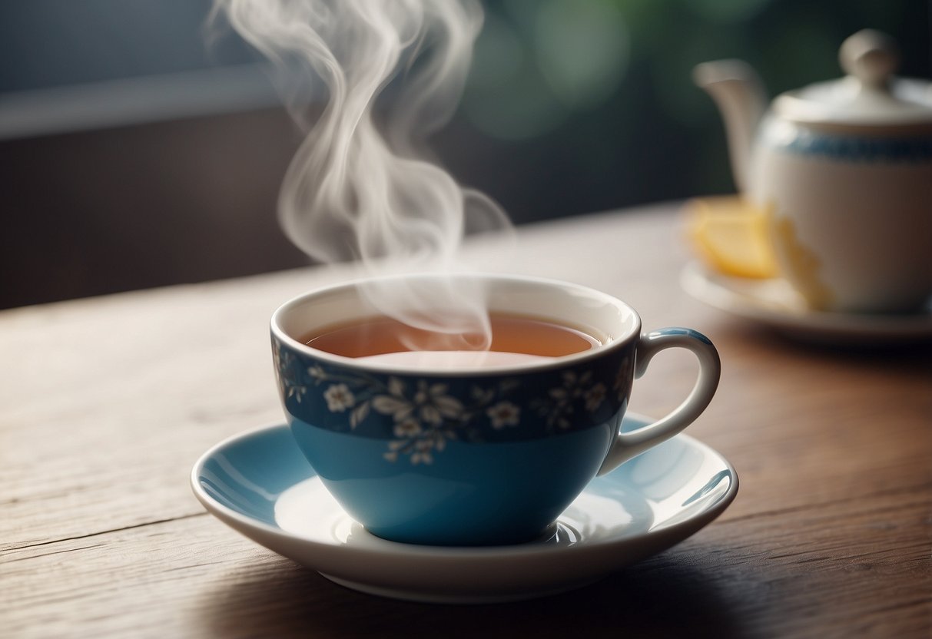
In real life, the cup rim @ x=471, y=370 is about 3.6 in long.
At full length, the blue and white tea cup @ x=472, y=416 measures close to 4.2 in.
